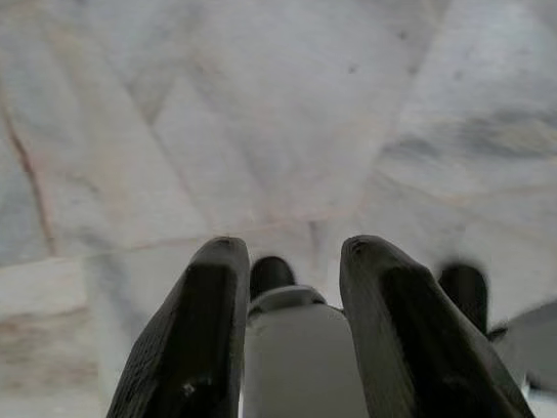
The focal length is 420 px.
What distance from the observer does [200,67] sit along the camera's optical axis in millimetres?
653

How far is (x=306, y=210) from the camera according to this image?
0.627 meters

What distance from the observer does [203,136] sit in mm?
640

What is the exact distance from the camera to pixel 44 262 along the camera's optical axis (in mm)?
629

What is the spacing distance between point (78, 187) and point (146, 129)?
141 mm

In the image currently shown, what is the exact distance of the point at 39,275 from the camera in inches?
24.71

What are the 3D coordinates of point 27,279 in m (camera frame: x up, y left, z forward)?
(-0.109, 0.391, 0.627)

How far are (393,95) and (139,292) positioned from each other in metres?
0.493

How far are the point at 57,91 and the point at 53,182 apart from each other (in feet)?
0.483

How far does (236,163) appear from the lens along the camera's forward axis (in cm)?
63.5

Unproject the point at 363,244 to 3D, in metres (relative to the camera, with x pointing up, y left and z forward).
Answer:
(-0.008, -0.019, 0.093)

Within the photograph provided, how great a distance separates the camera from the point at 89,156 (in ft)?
2.108

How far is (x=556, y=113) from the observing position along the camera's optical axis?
656 millimetres

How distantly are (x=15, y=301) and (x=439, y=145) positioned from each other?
27.37 inches

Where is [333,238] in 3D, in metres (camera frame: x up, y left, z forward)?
(-0.044, -0.081, 0.622)

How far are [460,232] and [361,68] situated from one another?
291 millimetres

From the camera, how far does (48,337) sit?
62.1 centimetres

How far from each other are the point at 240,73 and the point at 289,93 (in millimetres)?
84
